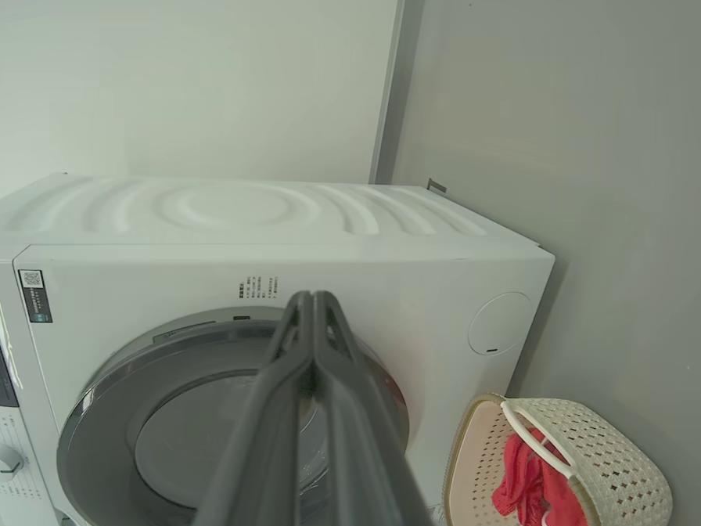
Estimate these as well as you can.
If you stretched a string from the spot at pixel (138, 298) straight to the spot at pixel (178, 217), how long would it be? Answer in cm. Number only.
12.2

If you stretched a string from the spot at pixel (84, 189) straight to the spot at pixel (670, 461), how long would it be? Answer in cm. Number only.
70.6

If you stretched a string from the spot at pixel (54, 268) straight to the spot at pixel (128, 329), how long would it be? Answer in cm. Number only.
7.9

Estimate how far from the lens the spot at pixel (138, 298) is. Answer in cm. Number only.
30.9

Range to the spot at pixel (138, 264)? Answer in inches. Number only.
11.8

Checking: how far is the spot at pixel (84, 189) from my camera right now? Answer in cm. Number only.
45.0

